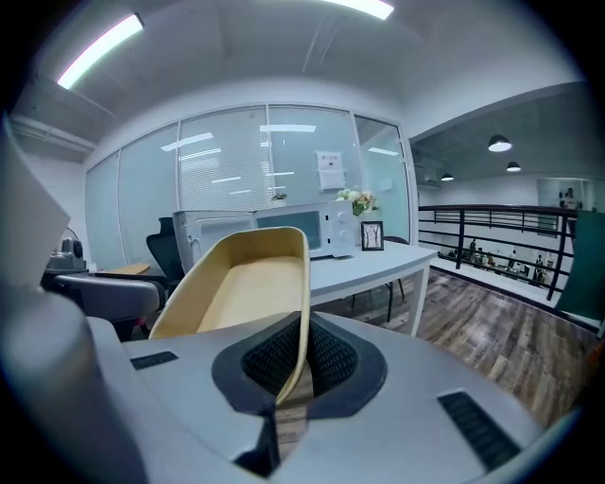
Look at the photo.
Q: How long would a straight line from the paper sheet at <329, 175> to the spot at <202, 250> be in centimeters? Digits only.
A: 158.8
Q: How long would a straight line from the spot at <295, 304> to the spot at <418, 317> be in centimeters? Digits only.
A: 85.1
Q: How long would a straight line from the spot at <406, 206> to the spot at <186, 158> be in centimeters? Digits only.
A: 305.4
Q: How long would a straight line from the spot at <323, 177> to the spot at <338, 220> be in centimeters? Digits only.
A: 116.8
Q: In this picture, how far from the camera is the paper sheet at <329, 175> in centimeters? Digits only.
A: 155.9
